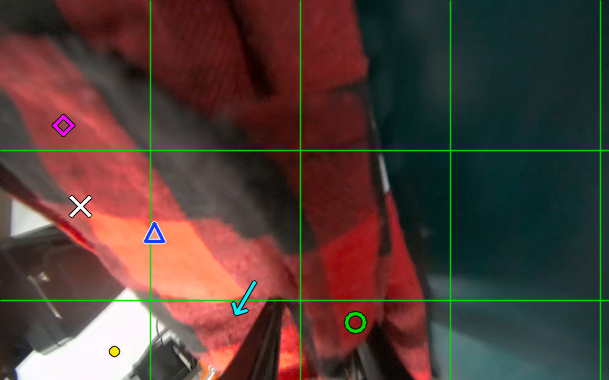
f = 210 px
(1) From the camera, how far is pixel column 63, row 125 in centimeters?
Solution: Estimated at 6.0 centimetres.
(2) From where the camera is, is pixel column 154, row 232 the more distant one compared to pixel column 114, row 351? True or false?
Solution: false
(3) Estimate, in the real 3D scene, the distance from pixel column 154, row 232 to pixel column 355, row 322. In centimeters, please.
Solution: Straight line: 8.2 centimetres.
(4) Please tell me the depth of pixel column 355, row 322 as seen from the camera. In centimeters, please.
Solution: 7.3 centimetres or so.
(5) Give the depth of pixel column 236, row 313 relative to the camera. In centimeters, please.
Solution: The depth is 9.7 centimetres.
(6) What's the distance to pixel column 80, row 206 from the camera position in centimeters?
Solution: It's about 8.3 centimetres away.
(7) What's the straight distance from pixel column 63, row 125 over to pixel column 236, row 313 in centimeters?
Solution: Around 8.7 centimetres, point to point.
